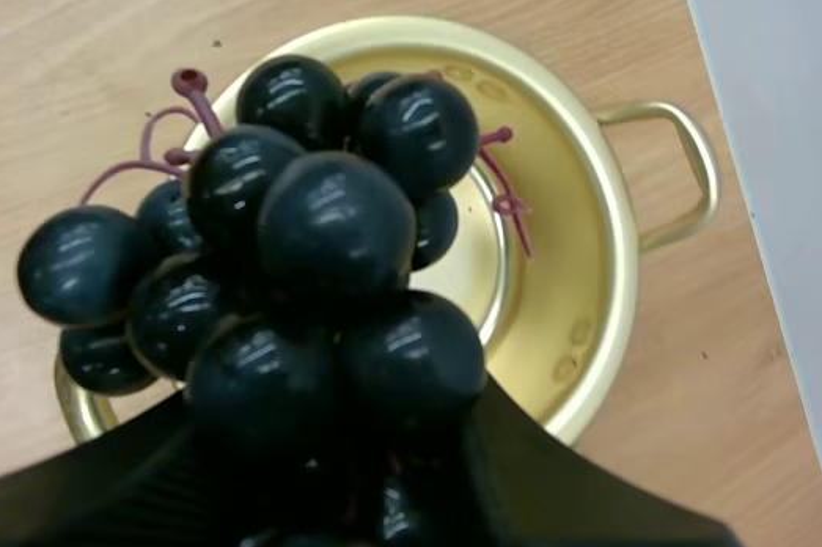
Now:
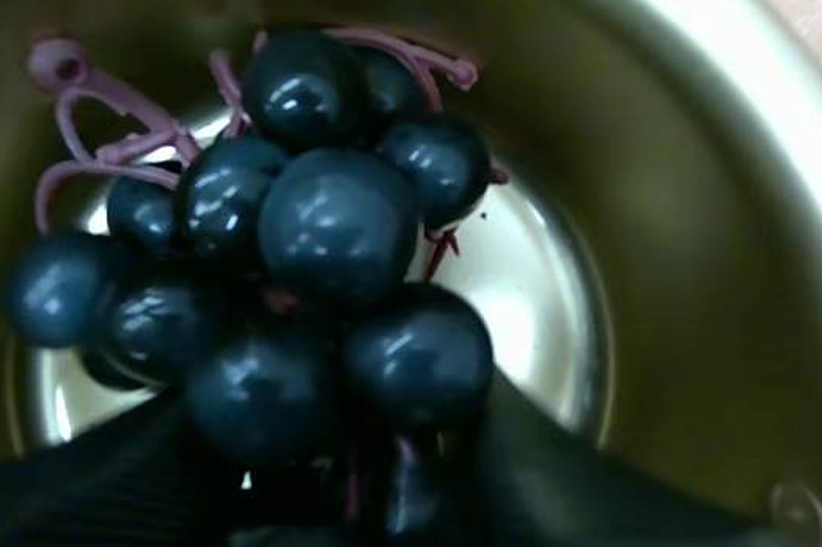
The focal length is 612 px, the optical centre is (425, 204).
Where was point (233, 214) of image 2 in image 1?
moved
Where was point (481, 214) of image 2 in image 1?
[469, 208]
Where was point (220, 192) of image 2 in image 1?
moved
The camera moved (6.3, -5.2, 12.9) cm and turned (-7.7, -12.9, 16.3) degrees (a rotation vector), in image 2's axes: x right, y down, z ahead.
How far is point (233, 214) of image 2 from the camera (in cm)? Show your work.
Match in image 1: it moved, so can't triangulate
Depth ≈ 9.0 cm
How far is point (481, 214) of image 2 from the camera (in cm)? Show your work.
Match in image 1: (469, 208)
Lens distortion: small
Corrected for the turn = (469, 208) rotated by (7.7, 12.9, -16.3) degrees = (599, 91)
Disparity in y = 91 - 214 = -123 px
Pixels from centre = 91 - 204 = -113 px
Depth = (focal length × move down - pixels from centre × move ahead) / disparity = (612 × (-5.2) - (-113) × 12.9) / (-123) = (-3182.4 - (-1457.7)) / (-123) = -1724.7 / (-123) = 14.0 cm
